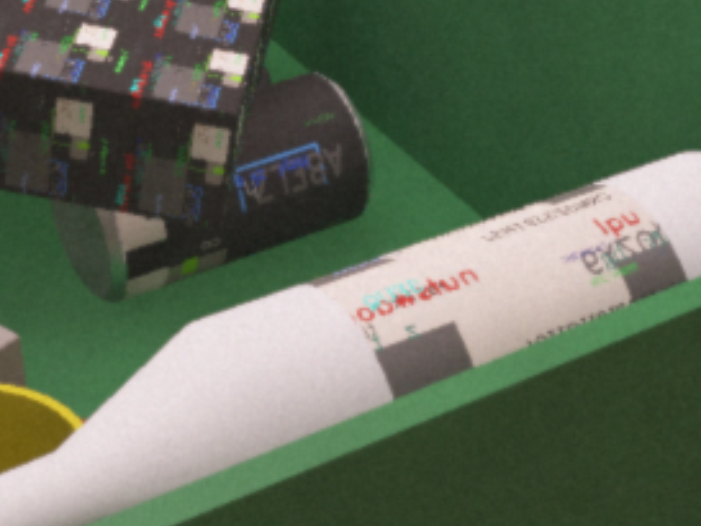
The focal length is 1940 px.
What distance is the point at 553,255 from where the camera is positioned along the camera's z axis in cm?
59.3

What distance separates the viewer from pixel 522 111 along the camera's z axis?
2.605 ft

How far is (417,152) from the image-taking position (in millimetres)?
885

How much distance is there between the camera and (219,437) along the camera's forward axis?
0.54 m

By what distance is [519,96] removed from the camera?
2.598ft

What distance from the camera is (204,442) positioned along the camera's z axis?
541 mm

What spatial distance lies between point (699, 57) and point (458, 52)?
0.544 feet

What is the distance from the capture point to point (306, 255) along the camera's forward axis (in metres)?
0.83

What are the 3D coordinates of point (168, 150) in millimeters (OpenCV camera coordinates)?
(-68, -42, 726)

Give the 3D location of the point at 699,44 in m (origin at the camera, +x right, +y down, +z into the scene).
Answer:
(0.123, -0.077, 0.676)

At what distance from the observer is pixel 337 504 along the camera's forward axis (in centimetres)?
48.2

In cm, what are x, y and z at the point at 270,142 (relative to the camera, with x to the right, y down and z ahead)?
(-3.2, -4.9, 79.2)

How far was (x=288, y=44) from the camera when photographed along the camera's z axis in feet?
3.17
